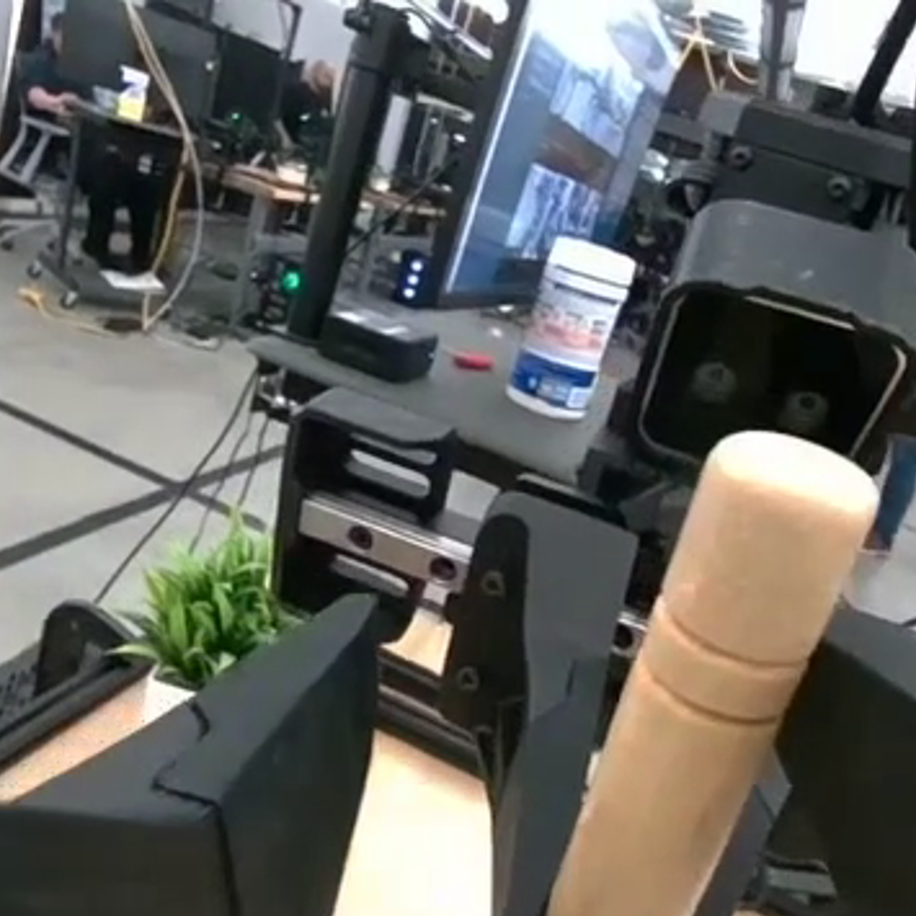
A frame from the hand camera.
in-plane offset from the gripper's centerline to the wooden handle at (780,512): right by 18 mm and up by 25 mm
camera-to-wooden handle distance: 78 mm
